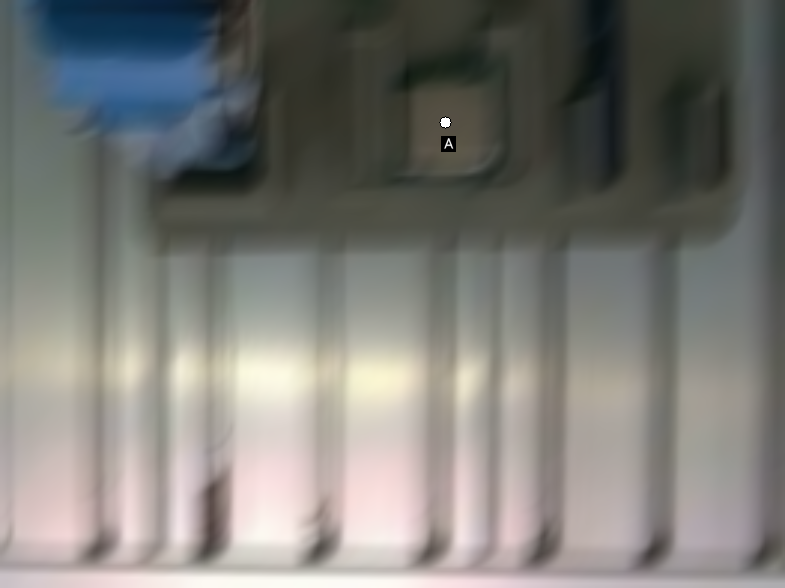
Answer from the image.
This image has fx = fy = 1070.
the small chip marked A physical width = 32 mm
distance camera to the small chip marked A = 363 mm
